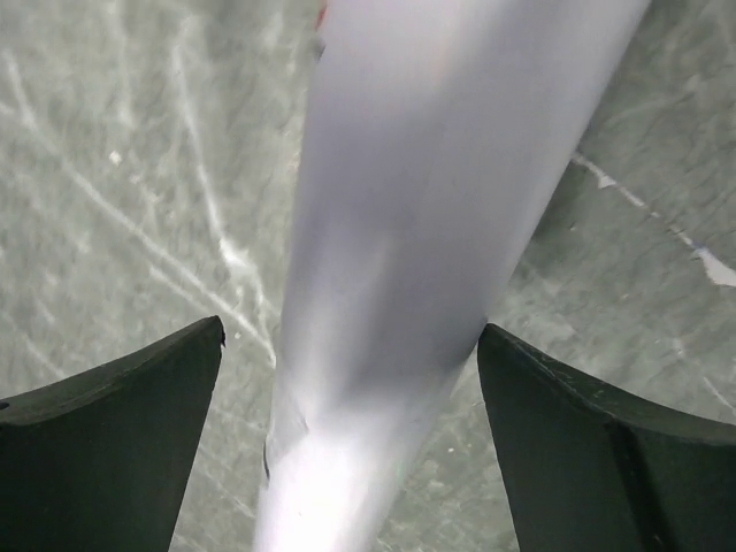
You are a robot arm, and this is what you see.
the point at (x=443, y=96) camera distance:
9.2 cm.
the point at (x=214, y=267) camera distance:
20.0 cm.
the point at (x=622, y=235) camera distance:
15.3 cm.
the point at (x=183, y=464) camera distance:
12.0 cm.
